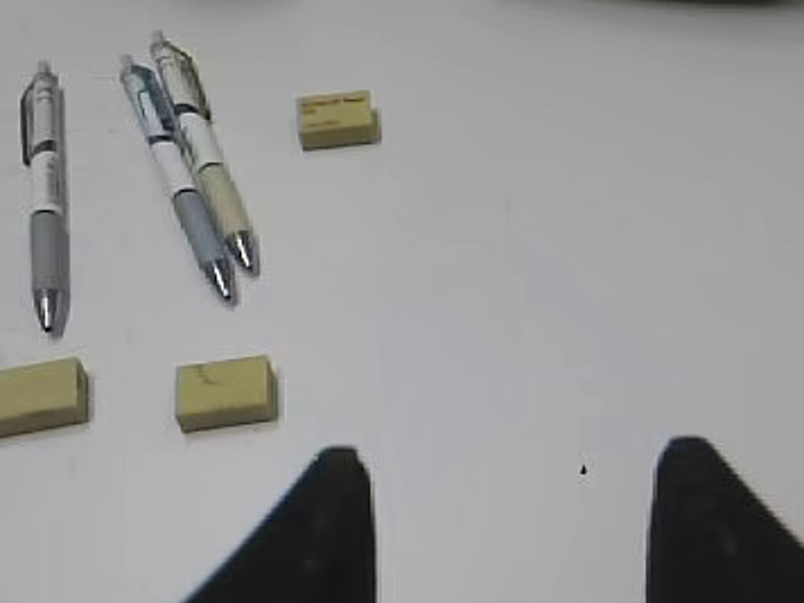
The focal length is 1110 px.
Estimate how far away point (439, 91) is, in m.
0.474
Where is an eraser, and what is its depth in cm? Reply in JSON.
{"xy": [30, 398], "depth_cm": 36.8}
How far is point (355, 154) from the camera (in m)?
0.451
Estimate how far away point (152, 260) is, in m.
0.417
